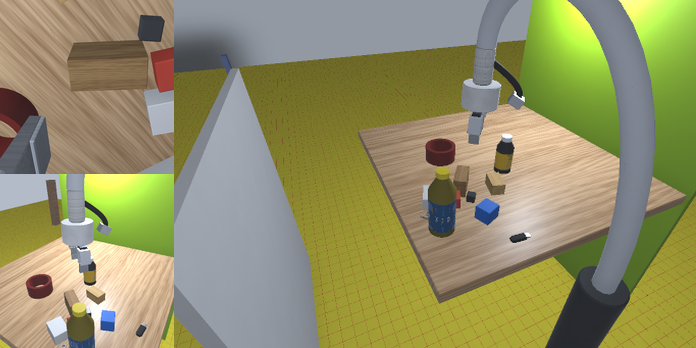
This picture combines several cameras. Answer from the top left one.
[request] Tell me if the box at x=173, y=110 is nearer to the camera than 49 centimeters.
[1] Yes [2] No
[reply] 1
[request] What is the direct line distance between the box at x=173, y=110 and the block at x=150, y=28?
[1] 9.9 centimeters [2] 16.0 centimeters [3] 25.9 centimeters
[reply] 1
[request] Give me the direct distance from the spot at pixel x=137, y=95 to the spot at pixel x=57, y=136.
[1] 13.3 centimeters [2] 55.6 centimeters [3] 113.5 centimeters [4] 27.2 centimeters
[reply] 1
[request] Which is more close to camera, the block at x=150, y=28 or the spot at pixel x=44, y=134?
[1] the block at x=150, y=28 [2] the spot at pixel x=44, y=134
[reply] 2
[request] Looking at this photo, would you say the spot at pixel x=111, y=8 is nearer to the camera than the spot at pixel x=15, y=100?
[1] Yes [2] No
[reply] 1
